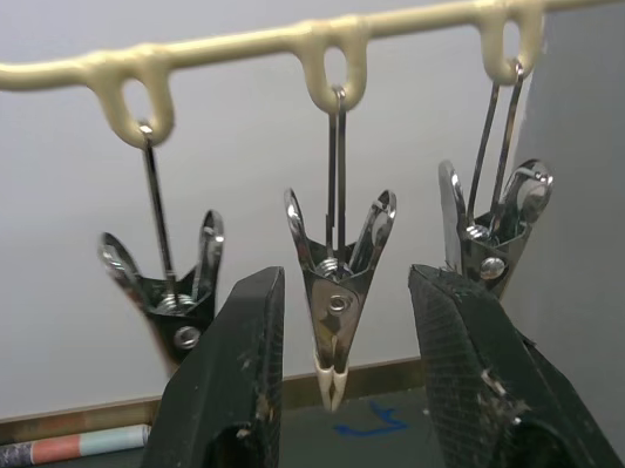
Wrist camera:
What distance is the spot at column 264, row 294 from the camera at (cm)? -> roughly 9 centimeters
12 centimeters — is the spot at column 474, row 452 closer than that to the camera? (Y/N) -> Y
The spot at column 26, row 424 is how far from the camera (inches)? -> roughly 36 inches
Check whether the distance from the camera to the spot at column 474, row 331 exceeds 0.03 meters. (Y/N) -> Y
